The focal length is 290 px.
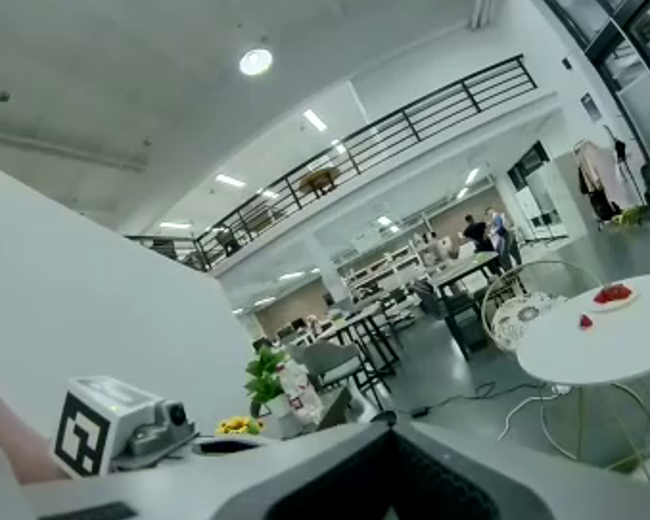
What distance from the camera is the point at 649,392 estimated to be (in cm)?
68.3

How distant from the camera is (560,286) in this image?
271.0 centimetres

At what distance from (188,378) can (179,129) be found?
464.1cm

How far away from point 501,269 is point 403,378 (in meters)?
1.470

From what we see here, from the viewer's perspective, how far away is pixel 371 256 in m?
5.610

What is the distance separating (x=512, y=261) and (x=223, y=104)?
5.422 meters

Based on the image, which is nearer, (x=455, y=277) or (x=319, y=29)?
(x=455, y=277)

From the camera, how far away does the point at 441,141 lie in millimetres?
4644

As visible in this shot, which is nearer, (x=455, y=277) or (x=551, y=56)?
(x=455, y=277)

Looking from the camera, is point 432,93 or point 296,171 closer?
point 432,93

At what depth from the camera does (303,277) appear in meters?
5.887

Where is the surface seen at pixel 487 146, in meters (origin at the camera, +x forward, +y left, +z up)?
(4.774, -2.986, 2.246)

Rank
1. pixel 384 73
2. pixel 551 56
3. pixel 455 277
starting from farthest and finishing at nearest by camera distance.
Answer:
pixel 384 73 → pixel 551 56 → pixel 455 277

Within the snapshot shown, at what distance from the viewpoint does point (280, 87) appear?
5.085 metres

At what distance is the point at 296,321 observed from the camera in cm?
592.1

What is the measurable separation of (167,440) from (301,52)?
19.368 ft

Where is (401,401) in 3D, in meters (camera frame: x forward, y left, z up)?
(2.224, -0.617, -1.214)

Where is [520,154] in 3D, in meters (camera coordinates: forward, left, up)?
(5.198, -4.101, 2.423)

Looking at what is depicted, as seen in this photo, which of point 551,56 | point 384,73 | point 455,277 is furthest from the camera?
point 384,73

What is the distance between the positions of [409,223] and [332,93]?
3033 millimetres

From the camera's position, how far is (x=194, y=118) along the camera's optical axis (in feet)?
17.046

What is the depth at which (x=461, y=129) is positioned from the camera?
14.853 feet

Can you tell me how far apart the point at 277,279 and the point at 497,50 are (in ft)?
21.032
